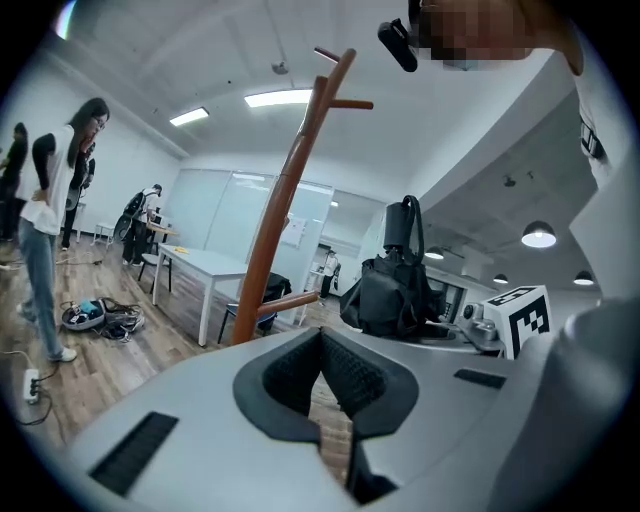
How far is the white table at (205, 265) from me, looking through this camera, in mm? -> Roughly 1389 millimetres from the viewpoint.
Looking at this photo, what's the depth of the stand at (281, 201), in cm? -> The stand at (281, 201) sits about 21.7 centimetres away.
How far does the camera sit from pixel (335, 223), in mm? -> 4939 millimetres or so.
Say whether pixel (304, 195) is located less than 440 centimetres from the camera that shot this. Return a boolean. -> True
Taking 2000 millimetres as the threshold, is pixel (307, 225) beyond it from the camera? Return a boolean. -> True
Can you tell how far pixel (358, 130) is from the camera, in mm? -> 2246 millimetres or so.
